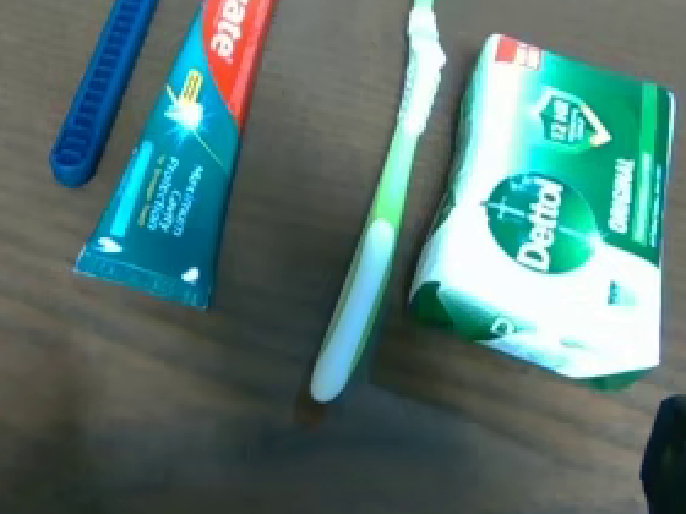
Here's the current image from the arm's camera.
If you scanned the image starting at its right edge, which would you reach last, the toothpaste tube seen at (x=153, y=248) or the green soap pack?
the toothpaste tube
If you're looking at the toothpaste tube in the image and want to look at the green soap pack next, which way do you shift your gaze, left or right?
right
